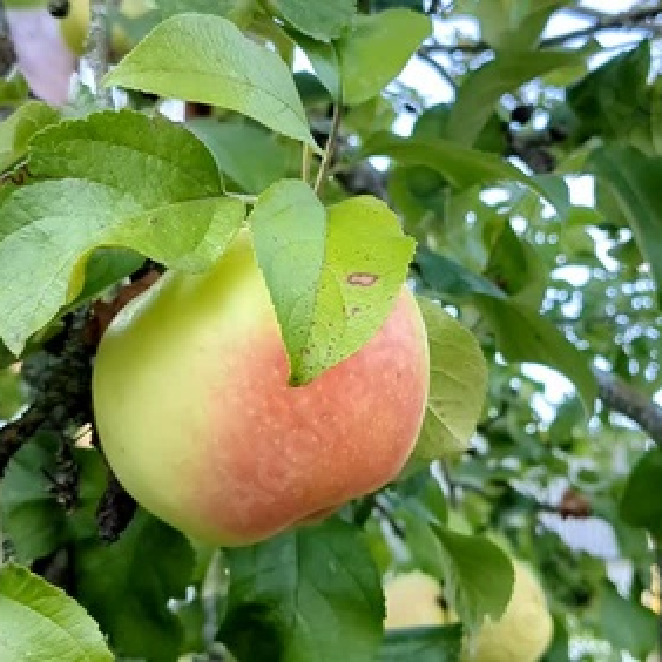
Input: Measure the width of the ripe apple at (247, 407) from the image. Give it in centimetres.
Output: About 7.3 centimeters
